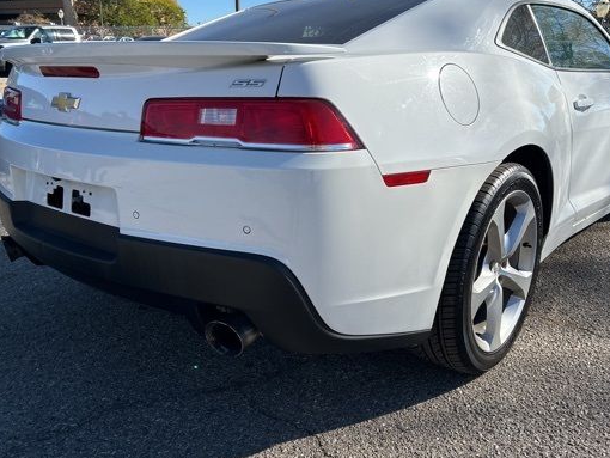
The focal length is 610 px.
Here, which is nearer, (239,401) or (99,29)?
(239,401)

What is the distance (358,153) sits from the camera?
5.77ft

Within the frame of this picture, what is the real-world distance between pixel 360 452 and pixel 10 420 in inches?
49.0

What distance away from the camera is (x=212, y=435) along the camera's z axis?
83.4 inches

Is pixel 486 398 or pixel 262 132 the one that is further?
pixel 486 398

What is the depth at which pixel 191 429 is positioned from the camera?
7.06ft

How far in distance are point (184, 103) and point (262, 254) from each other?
52 centimetres

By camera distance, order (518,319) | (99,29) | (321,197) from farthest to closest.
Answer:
(99,29)
(518,319)
(321,197)

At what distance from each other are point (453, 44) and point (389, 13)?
333mm

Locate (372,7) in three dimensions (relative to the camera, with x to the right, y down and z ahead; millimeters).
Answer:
(289, -946, 2597)

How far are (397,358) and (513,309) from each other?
537 millimetres

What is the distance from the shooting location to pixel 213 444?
2078mm

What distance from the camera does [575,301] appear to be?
311 cm

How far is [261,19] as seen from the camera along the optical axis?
9.75 feet

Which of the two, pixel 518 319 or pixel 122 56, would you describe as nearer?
pixel 122 56

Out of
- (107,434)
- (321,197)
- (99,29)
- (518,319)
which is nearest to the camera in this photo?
(321,197)

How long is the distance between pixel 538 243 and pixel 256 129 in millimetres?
1474

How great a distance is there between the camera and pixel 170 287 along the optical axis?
192 cm

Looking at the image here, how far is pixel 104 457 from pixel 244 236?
35.1 inches

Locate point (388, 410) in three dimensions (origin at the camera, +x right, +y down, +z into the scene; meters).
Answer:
(0.30, 0.66, 2.23)

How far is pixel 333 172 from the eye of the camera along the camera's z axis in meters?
1.71

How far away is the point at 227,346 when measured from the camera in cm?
198

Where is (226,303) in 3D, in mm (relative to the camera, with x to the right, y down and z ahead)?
(-234, 222, 1849)
